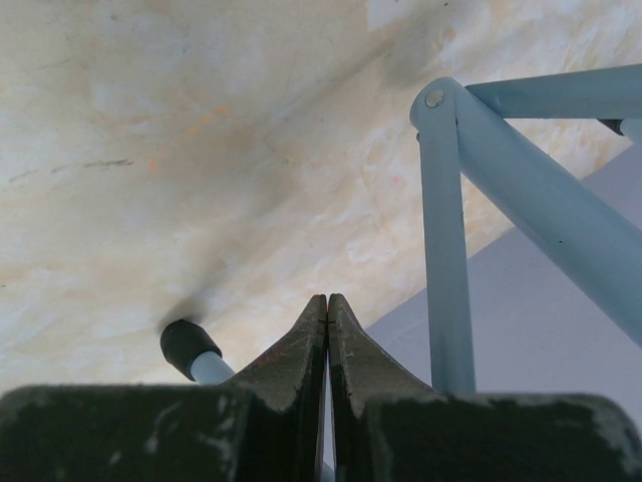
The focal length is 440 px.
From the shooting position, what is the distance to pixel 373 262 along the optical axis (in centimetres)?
24.1

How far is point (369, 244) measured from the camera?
0.224 m

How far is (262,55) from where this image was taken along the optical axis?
0.123 m

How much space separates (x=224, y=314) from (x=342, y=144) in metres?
0.100

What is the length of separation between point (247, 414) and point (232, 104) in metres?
0.112

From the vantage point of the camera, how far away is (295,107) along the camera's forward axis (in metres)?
0.141

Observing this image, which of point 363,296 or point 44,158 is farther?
point 363,296

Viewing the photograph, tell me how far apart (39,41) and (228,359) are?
0.183 meters

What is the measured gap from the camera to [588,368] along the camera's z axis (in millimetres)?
300

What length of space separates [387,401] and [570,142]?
26.6cm

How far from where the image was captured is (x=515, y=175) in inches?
4.58

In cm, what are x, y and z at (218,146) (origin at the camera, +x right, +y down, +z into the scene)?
(-3.2, -3.0, 13.8)

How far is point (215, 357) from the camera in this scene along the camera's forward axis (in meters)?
0.186

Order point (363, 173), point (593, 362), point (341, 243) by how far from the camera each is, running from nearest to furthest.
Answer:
point (363, 173), point (341, 243), point (593, 362)

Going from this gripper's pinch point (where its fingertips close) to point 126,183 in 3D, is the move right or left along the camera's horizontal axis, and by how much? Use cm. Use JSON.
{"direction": "left", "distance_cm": 6.1}

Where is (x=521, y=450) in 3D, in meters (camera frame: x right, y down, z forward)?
(0.014, 0.015, 0.030)

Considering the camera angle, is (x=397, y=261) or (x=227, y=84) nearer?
(x=227, y=84)

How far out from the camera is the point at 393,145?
0.579 ft

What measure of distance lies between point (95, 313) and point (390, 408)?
0.163 meters

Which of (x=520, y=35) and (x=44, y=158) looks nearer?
(x=44, y=158)

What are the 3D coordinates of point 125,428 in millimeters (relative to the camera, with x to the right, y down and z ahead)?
(-14, 14, 32)

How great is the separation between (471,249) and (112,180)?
0.762ft

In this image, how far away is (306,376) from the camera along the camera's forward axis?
0.081 metres

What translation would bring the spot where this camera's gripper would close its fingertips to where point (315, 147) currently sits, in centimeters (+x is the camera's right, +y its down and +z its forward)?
(-0.4, -5.5, 0.9)

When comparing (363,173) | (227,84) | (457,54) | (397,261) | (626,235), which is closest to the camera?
(626,235)

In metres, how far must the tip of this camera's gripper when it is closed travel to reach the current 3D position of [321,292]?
0.088

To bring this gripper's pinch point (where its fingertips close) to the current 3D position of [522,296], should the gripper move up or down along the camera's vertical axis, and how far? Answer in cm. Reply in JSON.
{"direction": "down", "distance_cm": 2.2}
